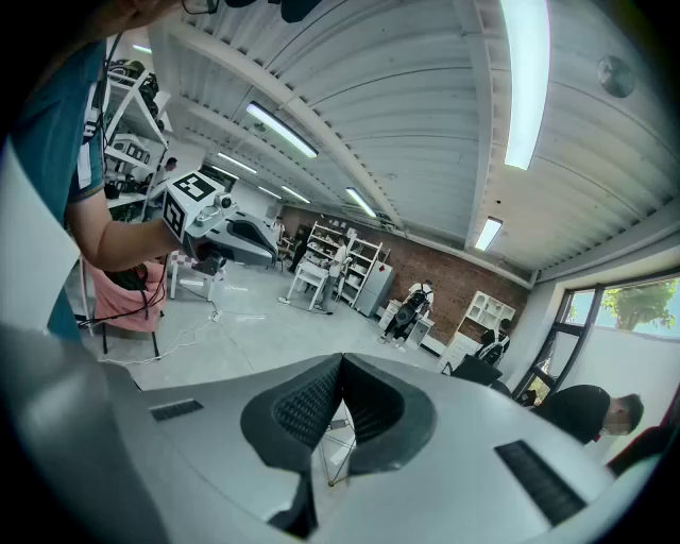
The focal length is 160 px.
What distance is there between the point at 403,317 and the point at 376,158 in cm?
284.8

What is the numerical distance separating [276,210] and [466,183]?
19.447 ft

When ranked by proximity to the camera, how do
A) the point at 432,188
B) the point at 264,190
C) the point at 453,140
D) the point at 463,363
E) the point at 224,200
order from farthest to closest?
1. the point at 264,190
2. the point at 432,188
3. the point at 463,363
4. the point at 453,140
5. the point at 224,200

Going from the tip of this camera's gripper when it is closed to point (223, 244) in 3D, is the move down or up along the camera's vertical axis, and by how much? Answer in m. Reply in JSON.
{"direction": "up", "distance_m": 0.090}

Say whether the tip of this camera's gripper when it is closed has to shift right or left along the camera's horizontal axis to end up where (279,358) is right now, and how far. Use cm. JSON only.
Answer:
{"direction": "left", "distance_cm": 69.4}

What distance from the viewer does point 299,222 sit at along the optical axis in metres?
5.817

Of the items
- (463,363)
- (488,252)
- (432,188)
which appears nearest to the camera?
(463,363)

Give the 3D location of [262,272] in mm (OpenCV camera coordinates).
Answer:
(-2003, 17, 3711)

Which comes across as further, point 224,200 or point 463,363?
point 463,363

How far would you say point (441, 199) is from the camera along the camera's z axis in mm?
2317

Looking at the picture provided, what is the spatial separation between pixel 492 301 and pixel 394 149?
3.545 m

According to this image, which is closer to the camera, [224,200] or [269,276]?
[224,200]

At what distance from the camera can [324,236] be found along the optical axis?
530.2cm

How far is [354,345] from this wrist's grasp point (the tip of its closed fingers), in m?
2.675

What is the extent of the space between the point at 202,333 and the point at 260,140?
12.074ft

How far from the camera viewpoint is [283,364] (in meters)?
1.496

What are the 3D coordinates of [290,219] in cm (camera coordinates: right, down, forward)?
(-211.4, -207.0, 598.9)

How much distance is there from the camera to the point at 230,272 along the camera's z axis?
2.827m

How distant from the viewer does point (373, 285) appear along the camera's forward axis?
4158mm

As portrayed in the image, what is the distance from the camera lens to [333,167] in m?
2.932

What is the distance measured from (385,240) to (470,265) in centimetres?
240.9

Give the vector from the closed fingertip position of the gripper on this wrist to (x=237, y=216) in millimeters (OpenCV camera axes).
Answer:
(-168, -144, 120)

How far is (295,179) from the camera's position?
4.378 metres

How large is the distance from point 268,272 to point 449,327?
4728 mm

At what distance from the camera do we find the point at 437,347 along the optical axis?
3435mm

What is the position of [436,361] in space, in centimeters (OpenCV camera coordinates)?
(209.6, 205.5, 309.6)

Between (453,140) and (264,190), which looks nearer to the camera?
(453,140)
